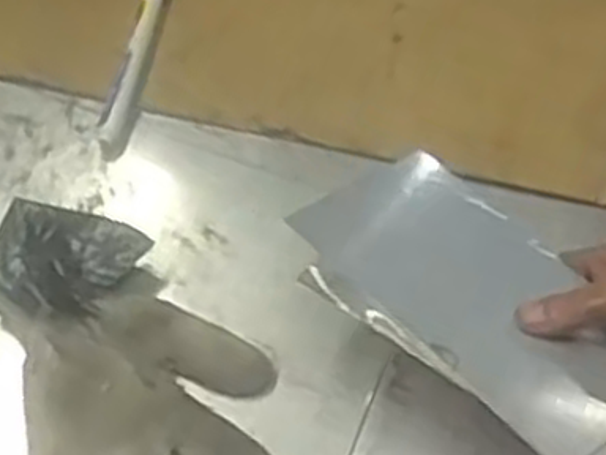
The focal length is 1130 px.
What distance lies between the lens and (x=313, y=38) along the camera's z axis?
763 mm

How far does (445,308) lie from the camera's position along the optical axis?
0.56 m

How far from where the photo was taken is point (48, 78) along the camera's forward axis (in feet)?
2.45

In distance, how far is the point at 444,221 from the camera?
606mm

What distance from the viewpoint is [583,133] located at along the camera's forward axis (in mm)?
716

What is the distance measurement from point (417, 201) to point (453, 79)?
0.503 feet

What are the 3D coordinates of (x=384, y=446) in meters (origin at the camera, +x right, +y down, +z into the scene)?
(0.046, 0.122, 0.629)

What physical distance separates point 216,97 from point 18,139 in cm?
12.8

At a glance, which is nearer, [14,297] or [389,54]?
[14,297]

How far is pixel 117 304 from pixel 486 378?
22.0 cm

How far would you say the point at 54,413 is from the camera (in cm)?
61.8

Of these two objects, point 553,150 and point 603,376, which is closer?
point 603,376

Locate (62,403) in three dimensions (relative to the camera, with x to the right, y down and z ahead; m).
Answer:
(-0.130, 0.095, 0.618)

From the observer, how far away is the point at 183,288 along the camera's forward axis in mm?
679

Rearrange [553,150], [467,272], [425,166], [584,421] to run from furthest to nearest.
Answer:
[553,150] > [425,166] > [467,272] > [584,421]

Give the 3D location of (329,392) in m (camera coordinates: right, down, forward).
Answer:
(0.015, 0.094, 0.643)

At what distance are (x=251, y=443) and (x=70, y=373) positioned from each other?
10.6 centimetres

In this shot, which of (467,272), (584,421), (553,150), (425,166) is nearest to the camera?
(584,421)

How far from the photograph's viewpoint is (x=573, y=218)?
0.69 meters

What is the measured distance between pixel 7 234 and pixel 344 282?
0.650 feet

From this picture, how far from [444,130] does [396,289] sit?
0.18 metres

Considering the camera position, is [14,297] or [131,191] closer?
[14,297]

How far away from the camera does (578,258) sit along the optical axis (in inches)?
23.31
